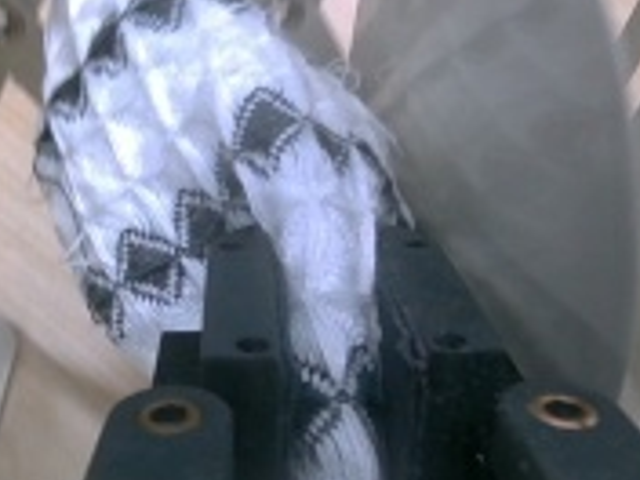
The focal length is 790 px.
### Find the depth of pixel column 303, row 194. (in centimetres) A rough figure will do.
10 cm

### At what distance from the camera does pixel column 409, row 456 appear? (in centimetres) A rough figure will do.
8 cm

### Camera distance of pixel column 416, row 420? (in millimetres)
78 mm

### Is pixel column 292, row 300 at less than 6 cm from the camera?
no

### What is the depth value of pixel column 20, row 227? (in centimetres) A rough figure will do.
23 cm

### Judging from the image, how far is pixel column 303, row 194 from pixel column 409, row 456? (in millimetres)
34 mm

